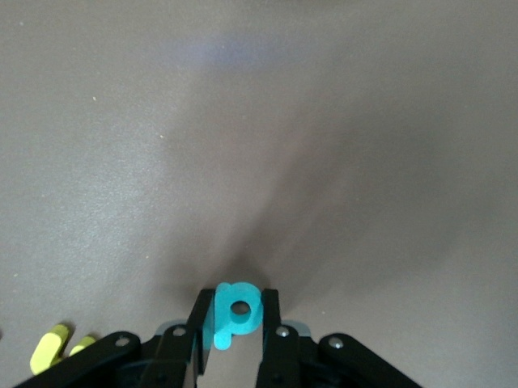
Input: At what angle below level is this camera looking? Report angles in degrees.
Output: 81
